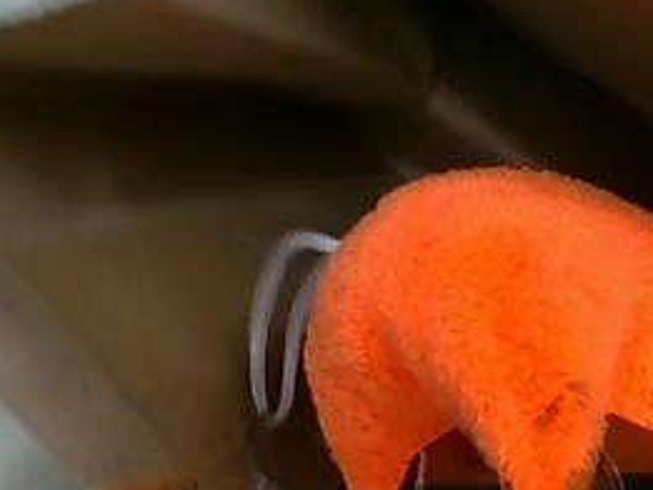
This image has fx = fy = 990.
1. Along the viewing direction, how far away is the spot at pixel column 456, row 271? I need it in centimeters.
10.1 centimeters
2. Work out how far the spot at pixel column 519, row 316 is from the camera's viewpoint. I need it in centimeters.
9.7 centimeters
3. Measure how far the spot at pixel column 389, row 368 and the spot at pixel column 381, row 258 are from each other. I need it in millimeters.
12 millimeters
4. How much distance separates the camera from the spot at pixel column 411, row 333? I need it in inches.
3.9 inches
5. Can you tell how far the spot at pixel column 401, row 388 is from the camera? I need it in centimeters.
10.2 centimeters
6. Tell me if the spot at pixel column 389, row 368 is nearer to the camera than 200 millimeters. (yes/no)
yes
